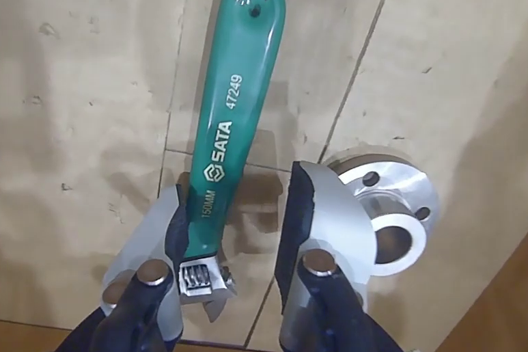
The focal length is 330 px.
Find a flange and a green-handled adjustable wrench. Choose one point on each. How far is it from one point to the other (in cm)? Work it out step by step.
Flange: at (399, 198), depth ≈ 12.9 cm
Green-handled adjustable wrench: at (251, 16), depth ≈ 9.7 cm
Gap across the image ≈ 8.1 cm
Depth gap = 12.9 − 9.7 = 3.2 cm
Distance = √(gap across the image² + depth gap²) = √(8.1² + 3.2²) = 8.7 cm
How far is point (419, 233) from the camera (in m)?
0.122
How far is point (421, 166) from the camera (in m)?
0.133
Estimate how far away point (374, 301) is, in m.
0.170
